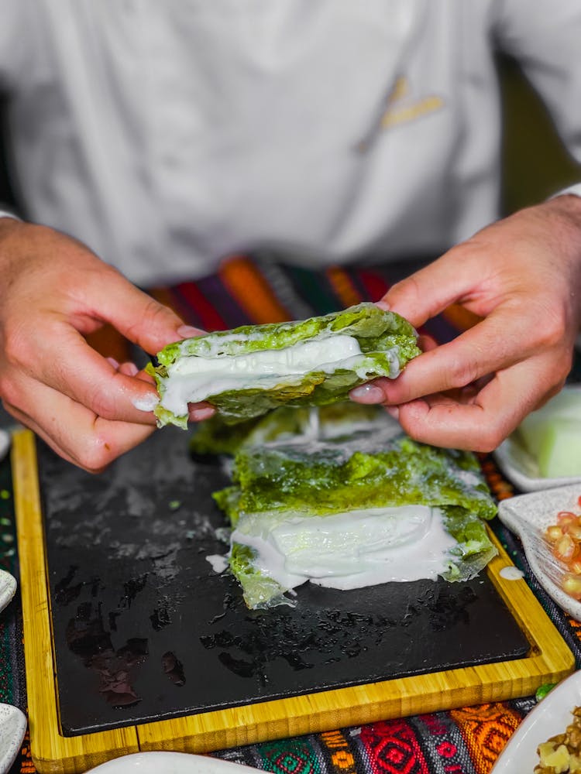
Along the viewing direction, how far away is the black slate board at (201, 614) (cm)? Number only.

60.7

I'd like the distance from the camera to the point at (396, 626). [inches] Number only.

23.4

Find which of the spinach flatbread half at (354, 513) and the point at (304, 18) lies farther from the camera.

point at (304, 18)

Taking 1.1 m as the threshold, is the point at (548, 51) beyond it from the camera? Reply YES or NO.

NO

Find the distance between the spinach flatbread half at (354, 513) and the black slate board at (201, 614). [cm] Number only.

9.0

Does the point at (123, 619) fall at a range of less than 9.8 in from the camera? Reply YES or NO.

NO

